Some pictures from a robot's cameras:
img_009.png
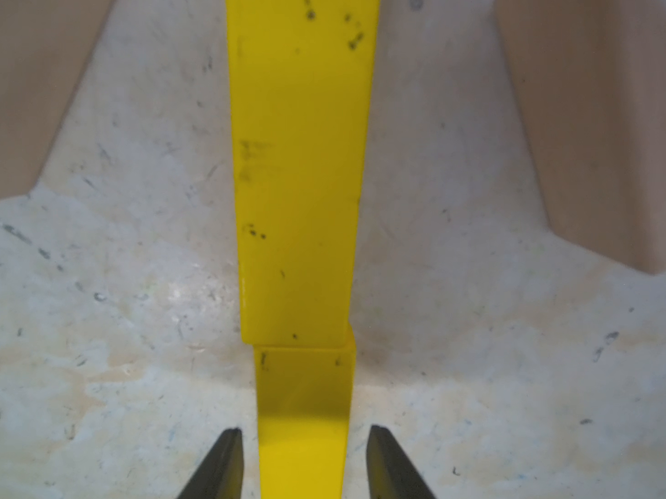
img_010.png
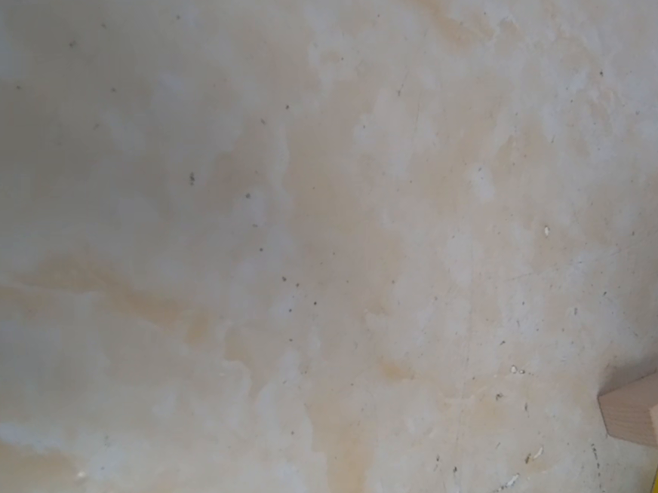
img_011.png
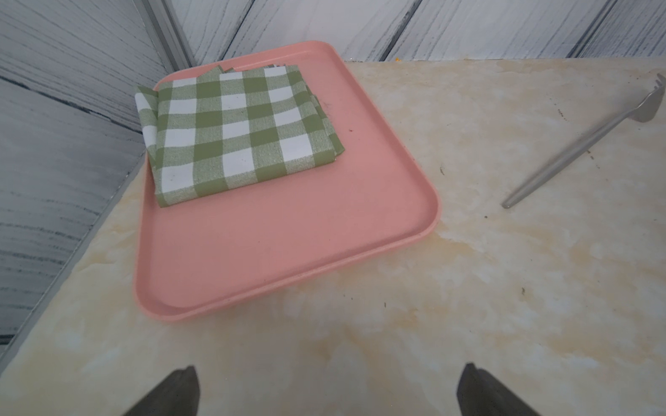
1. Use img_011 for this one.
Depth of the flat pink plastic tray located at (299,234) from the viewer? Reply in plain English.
20.5 centimetres or so.
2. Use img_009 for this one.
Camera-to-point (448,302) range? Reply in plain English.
I'd estimate 10.0 centimetres.
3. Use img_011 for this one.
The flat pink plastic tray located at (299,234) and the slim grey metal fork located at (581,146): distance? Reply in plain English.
Straight line: 24.5 centimetres.
